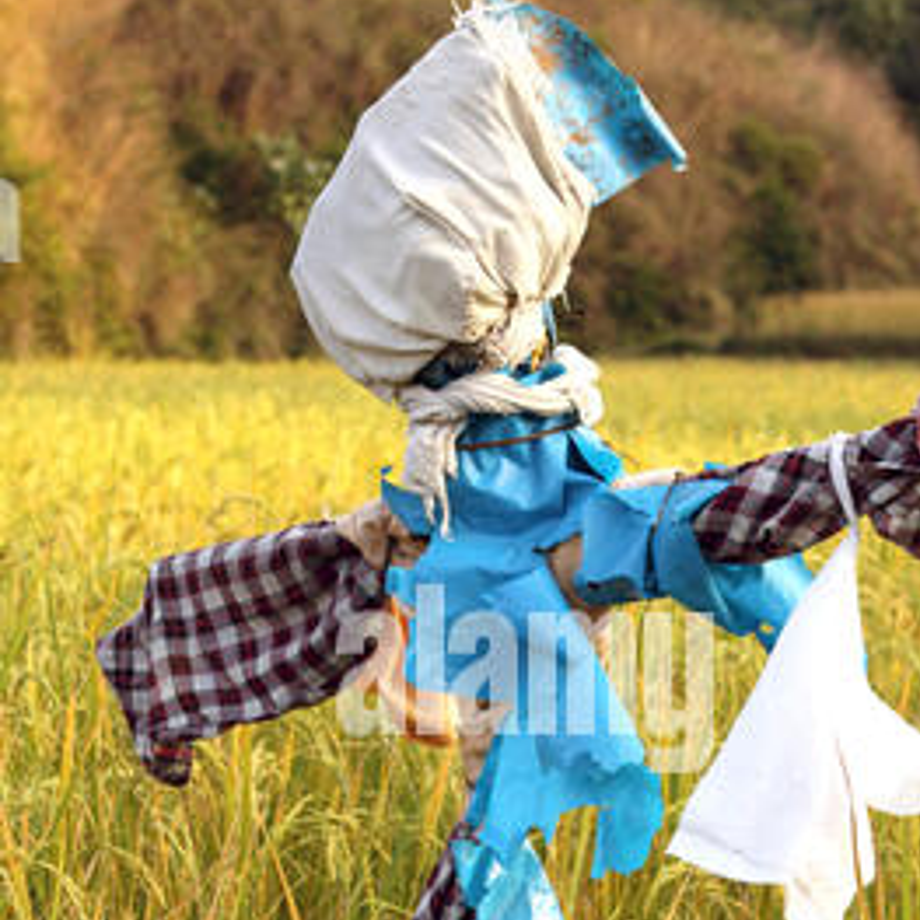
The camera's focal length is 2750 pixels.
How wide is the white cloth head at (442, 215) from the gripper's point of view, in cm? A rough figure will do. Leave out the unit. 24
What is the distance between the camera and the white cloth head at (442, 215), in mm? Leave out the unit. 2620
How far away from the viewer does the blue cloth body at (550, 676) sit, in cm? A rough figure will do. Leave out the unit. 264
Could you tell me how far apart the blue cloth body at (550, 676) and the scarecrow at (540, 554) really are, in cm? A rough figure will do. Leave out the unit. 13
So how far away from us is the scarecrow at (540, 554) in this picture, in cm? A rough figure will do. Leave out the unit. 269
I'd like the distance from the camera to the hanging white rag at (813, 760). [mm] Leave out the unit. 2434
